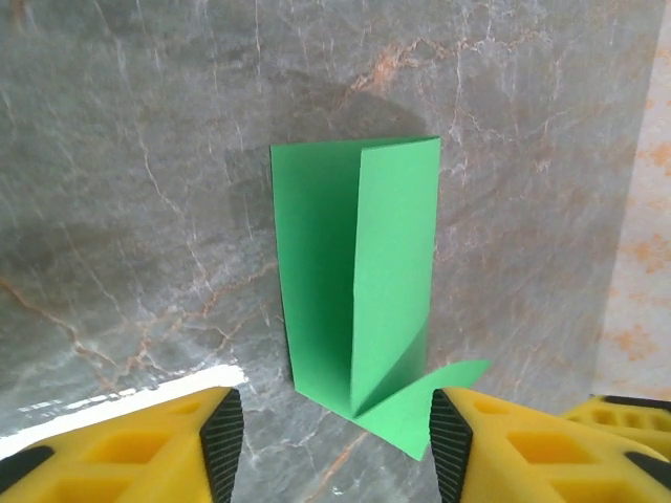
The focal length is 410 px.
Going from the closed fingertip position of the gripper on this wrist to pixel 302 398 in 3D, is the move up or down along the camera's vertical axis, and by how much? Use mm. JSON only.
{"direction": "down", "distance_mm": 26}

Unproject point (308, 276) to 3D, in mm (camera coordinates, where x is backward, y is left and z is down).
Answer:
(-145, 8, 8)

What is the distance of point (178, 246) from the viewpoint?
4.81 inches

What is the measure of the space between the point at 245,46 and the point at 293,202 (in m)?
0.05

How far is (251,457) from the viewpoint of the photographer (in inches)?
6.17

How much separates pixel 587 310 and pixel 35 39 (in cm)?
58.9

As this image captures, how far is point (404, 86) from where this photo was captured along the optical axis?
183 mm

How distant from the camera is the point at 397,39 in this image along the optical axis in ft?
0.57

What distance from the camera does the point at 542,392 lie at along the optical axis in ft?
1.42

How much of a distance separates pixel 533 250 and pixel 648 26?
1.206 ft

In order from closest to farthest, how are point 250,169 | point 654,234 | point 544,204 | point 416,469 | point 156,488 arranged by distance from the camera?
1. point 156,488
2. point 250,169
3. point 416,469
4. point 544,204
5. point 654,234

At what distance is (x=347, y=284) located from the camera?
0.448ft

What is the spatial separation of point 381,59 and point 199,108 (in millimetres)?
86

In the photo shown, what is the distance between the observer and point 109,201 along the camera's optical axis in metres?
0.11

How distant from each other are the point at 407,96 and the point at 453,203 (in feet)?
0.23

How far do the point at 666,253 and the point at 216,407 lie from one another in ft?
2.40

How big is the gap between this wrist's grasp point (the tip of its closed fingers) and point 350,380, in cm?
5.3

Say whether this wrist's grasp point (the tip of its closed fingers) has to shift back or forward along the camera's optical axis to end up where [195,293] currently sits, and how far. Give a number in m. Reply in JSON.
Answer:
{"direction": "forward", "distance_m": 0.035}

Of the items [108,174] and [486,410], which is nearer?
[486,410]

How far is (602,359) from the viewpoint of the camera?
0.67 meters

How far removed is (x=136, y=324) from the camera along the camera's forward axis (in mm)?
117

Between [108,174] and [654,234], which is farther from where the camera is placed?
[654,234]

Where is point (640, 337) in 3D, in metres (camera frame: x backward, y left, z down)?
(-0.628, -0.476, 0.131)

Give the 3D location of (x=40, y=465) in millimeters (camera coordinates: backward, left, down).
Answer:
(-59, 42, 31)

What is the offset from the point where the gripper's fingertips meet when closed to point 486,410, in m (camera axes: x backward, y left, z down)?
(0.015, -0.029, -0.004)

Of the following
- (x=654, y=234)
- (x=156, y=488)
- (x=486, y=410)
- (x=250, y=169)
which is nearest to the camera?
(x=156, y=488)

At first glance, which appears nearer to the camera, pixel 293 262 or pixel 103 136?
pixel 103 136
